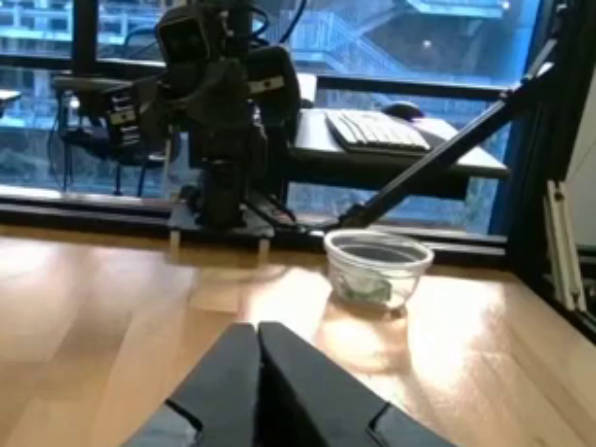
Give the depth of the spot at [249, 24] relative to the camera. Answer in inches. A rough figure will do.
I'd say 25 inches.

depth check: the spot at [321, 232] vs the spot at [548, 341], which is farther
The spot at [321, 232] lies farther out.

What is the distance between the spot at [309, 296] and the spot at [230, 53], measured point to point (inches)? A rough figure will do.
I'd say 10 inches.

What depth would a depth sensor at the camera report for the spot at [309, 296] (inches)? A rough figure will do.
It's about 26 inches away.

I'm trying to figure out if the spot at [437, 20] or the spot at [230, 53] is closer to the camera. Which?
The spot at [230, 53] is closer.

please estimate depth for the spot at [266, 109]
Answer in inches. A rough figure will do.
It's about 23 inches away.

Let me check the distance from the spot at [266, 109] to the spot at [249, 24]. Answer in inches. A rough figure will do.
The distance is about 4 inches.

